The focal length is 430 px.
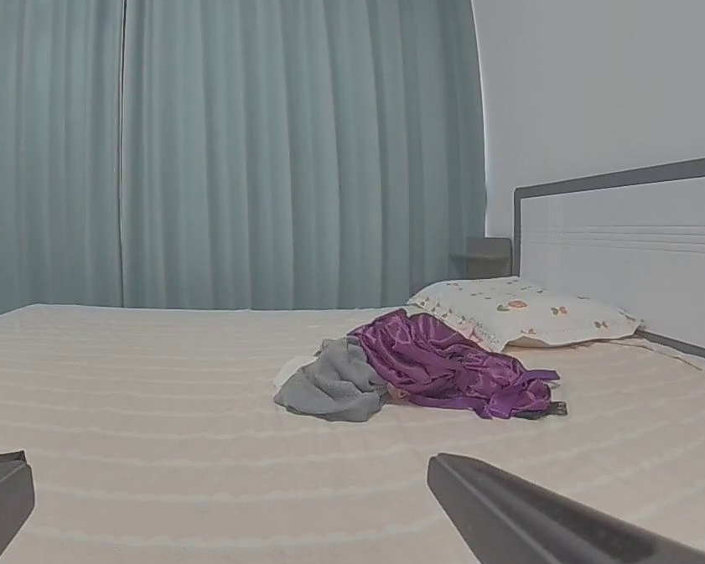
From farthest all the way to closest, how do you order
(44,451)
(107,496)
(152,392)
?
(152,392) → (44,451) → (107,496)

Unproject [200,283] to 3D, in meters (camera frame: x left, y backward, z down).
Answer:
(0.663, -1.845, 0.012)

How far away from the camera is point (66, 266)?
5.574ft

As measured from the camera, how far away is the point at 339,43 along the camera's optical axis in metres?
1.85

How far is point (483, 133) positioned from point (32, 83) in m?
2.19

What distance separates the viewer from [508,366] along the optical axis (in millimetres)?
753

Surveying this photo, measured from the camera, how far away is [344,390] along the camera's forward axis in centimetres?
68.6

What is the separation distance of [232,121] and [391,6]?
949mm

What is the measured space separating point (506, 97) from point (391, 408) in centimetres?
157.3

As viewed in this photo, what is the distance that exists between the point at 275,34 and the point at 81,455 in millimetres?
1893

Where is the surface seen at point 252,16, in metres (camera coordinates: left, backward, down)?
(0.398, -1.757, -1.220)

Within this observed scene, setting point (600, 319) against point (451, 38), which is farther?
point (451, 38)

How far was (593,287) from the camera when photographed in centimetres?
133.4

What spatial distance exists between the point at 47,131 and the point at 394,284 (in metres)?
1.79

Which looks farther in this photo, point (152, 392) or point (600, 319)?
point (600, 319)

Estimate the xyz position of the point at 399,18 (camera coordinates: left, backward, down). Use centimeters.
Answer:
(-27.9, -189.7, -121.9)

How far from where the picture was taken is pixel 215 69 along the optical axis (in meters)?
1.75

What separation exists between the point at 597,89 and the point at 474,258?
35.22 inches

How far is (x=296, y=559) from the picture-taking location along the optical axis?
1.183 ft

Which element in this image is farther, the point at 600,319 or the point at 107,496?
the point at 600,319

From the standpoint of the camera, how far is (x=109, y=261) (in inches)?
68.45

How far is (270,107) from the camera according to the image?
1818mm

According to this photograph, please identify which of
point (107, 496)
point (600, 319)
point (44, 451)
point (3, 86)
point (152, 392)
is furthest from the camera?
point (3, 86)
